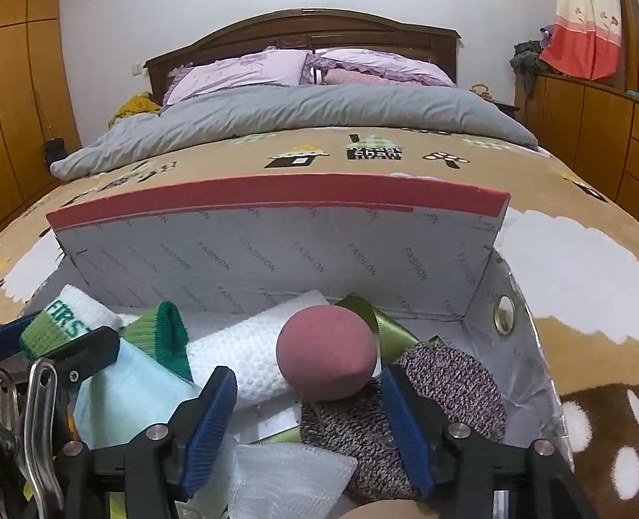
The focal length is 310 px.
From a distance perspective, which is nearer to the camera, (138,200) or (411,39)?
(138,200)

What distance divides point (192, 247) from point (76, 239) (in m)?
0.097

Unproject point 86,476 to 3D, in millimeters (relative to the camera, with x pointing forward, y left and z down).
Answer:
(42, 55, 49)

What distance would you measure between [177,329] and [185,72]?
176.8 cm

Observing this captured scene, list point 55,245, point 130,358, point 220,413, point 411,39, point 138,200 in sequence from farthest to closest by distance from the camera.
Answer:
point 411,39, point 55,245, point 138,200, point 130,358, point 220,413

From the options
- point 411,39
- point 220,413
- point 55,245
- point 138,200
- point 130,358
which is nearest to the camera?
point 220,413

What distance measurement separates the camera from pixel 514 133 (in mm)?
699

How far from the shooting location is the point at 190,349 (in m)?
0.139

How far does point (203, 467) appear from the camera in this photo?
0.063 meters

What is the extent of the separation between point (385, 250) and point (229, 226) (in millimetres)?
77

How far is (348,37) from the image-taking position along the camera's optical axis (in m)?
1.583

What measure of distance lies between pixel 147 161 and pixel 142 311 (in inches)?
29.45

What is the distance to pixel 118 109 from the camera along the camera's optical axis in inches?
73.34

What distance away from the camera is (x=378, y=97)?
75.2 cm

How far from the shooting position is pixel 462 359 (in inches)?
4.32

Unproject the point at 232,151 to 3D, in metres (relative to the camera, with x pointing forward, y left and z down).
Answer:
(0.636, 0.189, -0.244)

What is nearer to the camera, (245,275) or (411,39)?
(245,275)

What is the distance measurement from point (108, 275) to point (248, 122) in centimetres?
71.4

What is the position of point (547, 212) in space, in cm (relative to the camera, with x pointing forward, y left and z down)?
(31.4, -29.4, -7.0)

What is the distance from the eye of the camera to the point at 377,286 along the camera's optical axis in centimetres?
16.1

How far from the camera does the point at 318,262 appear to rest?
157 mm

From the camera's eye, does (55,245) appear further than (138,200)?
Yes

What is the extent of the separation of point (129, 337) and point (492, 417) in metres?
0.166
